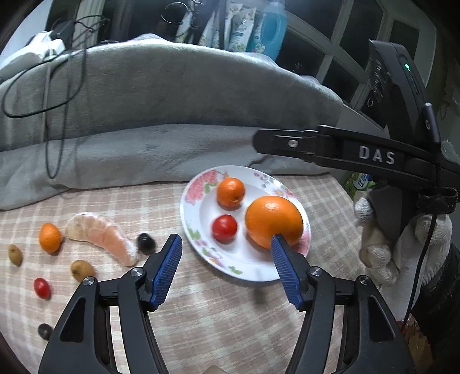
Question: So the gripper opens to 0.019 metres. Is the tomato @ (224, 227) narrow enough for it?
Options: No | Yes
Answer: No

Question: What displacement of the tomato @ (224, 227), in camera-frame left/right, up/down and forward/back, would make it coincide with the flowered plate @ (241, 259)?
Options: left by 0.02 metres, up by 0.04 metres, back by 0.00 metres | right by 0.02 metres, down by 0.04 metres, back by 0.00 metres | right by 0.02 metres, up by 0.04 metres, back by 0.00 metres | left by 0.02 metres, down by 0.04 metres, back by 0.00 metres
Answer: right by 0.02 metres, down by 0.04 metres, back by 0.00 metres

